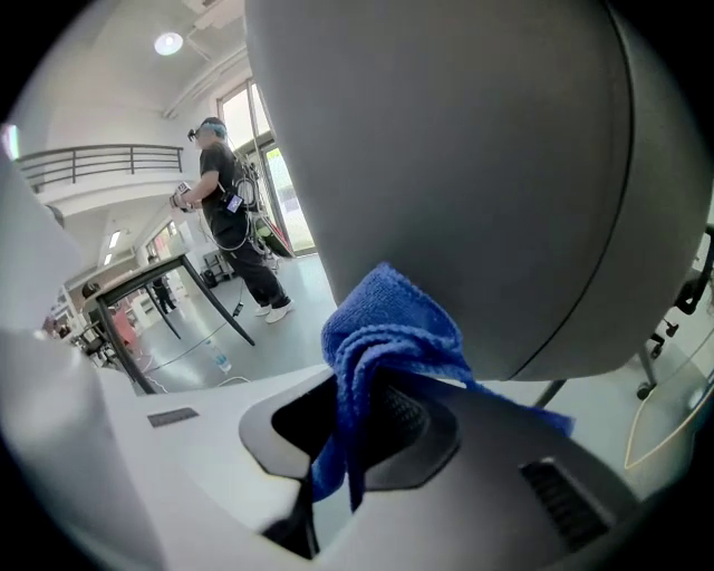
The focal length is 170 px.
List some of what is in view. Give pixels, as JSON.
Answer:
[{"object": "blue terry cloth", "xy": [384, 325]}]

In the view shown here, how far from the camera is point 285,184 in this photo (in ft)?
9.73

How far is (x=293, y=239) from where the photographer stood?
3.46 meters

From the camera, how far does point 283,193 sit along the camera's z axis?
10.003ft

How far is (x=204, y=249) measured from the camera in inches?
124.60

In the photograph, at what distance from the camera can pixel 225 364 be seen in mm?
890
